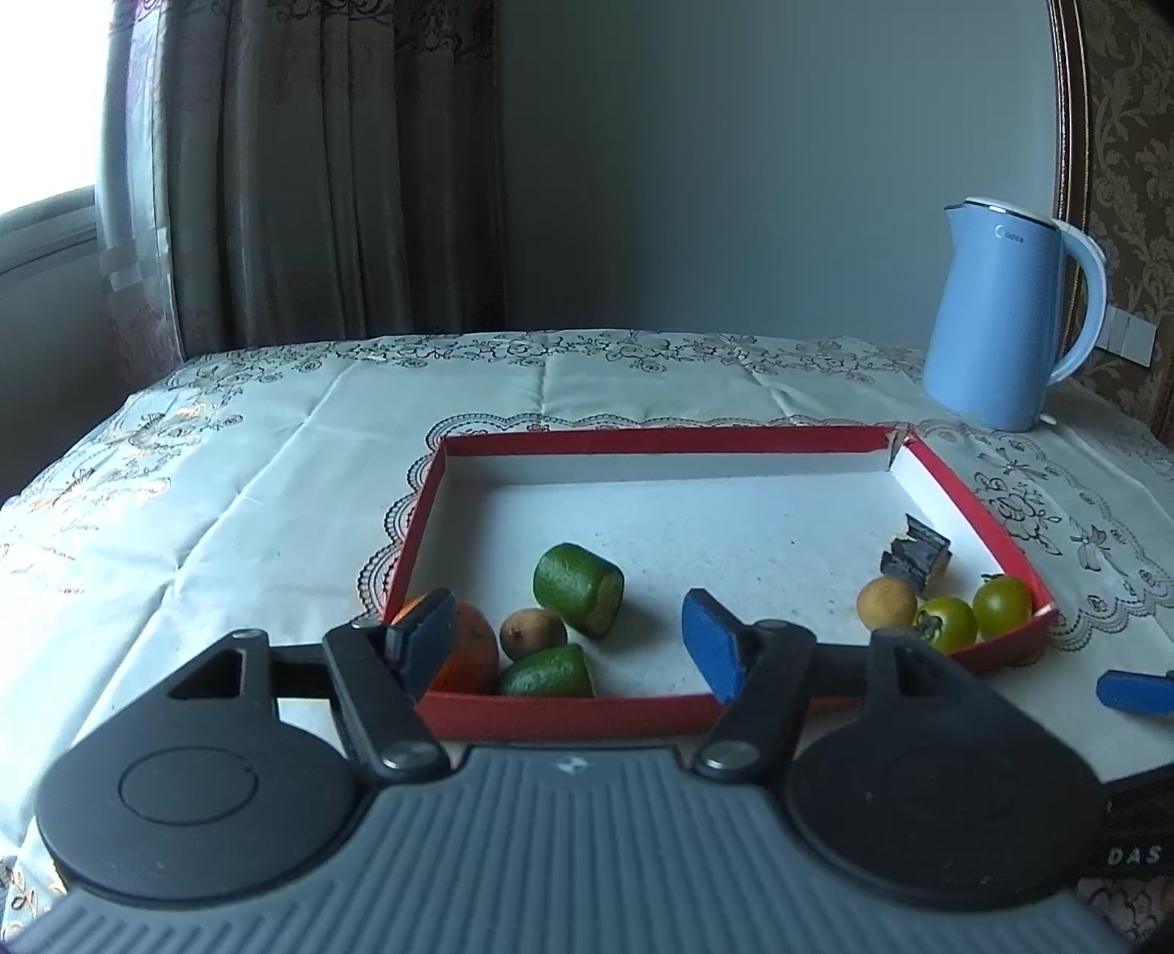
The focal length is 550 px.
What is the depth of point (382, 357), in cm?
55.6
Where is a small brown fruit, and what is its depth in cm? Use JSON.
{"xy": [532, 630], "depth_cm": 20.6}
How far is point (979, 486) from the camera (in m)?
0.345
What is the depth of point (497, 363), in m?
0.525
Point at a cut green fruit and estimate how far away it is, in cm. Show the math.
Position in the image: (577, 584)
Endpoints: (536, 567), (618, 609)
Span in pixels = sqrt((618 - 536)^2 + (609 - 567)^2) = 92 px
True span: about 3.9 cm
Distance from the camera = focal length * true span / span in pixels = 550 * 3.9 / 92 = 23.3 cm
